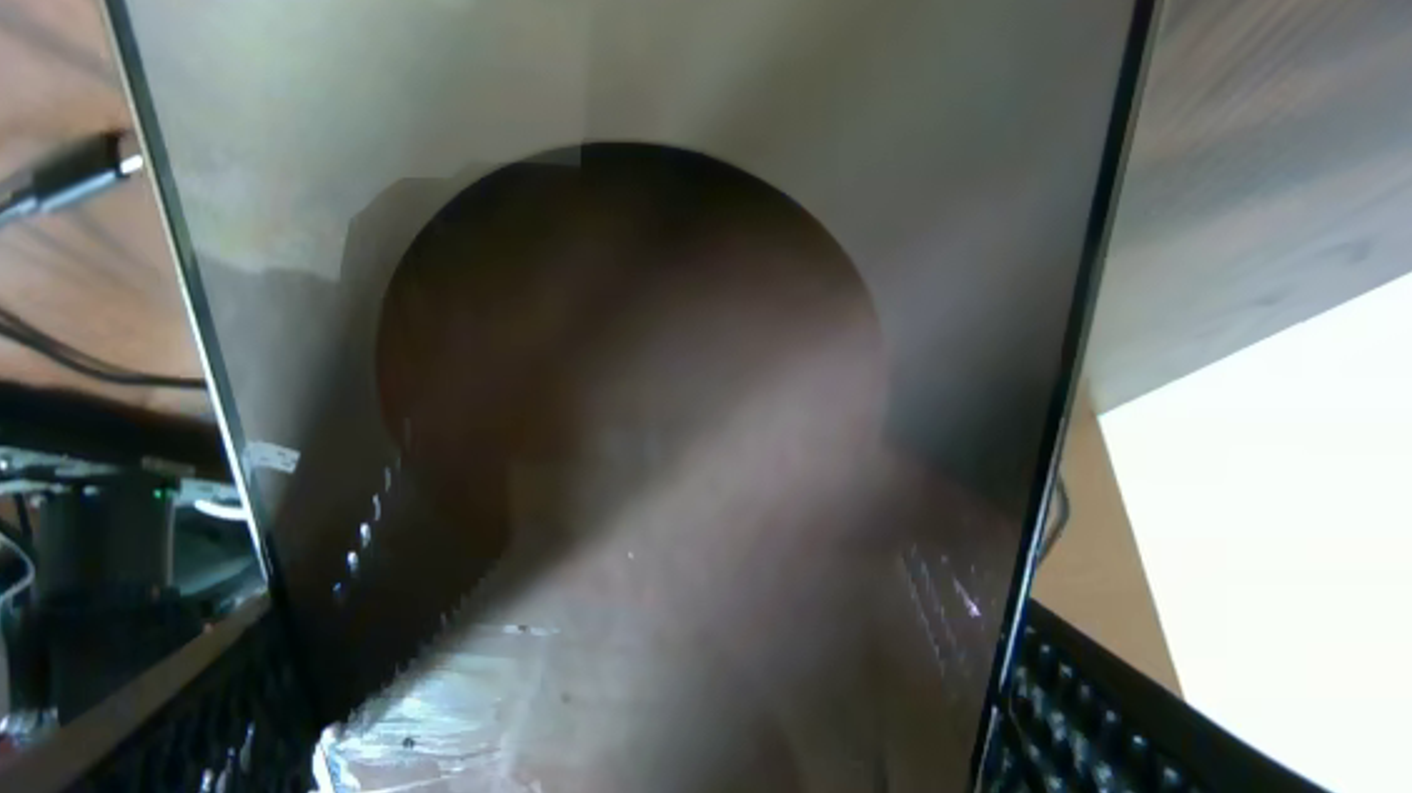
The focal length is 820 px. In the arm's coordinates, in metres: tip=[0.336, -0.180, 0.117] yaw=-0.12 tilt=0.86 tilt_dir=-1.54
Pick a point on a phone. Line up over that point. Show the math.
Phone: pixel (662, 401)
Where the gripper would land: (657, 636)
Error right in the picture ≈ 0.005 m
Error up in the picture ≈ 0.027 m
Picture right, in the arm's axes = (cos(yaw), sin(yaw)) = (cos(-0.12), sin(-0.12)) = (0.993, -0.120)
Picture up, in the arm's axes = (-sin(yaw), cos(yaw)) = (0.120, 0.993)
Move = error right * picture right + error up * picture up = 0.005 * (0.993, -0.120) + 0.027 * (0.120, 0.993) = (0.008, 0.026) m
New position = tip + move = (0.336, -0.180) + (0.008, 0.026) = (0.344, -0.154) m
Distance to move = sqrt(0.008^2 + 0.026^2) = 0.027 m
Lined up already (within 0.02 m)? 0.027 >= 0.02, so no
